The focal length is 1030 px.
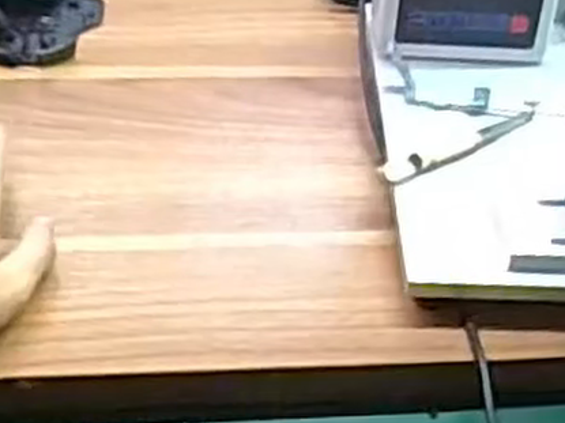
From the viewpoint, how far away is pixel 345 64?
0.691 meters

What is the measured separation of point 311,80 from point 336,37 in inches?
2.44

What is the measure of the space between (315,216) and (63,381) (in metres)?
0.162

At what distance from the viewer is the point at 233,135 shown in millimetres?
616

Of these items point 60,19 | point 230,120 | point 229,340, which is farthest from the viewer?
point 60,19

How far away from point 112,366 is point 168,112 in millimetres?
208

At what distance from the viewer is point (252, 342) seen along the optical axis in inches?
19.36

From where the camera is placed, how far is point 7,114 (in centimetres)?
61.1

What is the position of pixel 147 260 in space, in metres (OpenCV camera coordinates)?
(-0.068, 0.024, 0.523)

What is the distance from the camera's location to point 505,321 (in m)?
0.487

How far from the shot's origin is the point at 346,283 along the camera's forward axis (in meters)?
0.513

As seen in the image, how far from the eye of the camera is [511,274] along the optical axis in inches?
19.27

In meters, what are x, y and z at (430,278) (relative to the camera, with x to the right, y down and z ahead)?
(0.071, 0.031, 0.492)

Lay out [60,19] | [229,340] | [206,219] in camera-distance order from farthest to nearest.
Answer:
[60,19] > [206,219] > [229,340]

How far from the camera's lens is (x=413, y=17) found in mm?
629

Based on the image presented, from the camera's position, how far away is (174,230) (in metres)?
0.544

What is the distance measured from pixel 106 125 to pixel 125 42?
0.105m

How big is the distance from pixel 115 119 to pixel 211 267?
14.9 centimetres

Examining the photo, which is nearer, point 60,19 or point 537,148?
point 537,148

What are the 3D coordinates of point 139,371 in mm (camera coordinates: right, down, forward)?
(-65, 73, 477)

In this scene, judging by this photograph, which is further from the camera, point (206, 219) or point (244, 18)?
point (244, 18)

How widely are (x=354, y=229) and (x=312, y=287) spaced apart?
5.1cm

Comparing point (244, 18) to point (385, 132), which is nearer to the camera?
point (385, 132)
